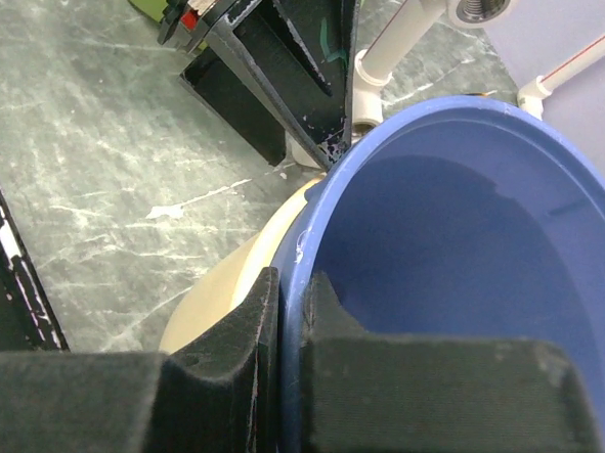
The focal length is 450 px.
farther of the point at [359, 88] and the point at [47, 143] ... the point at [47, 143]
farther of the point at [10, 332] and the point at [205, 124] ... the point at [205, 124]
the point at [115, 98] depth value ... 453 mm
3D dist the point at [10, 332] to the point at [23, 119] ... 194 mm
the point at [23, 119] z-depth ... 415 mm
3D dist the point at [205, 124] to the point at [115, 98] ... 92 mm
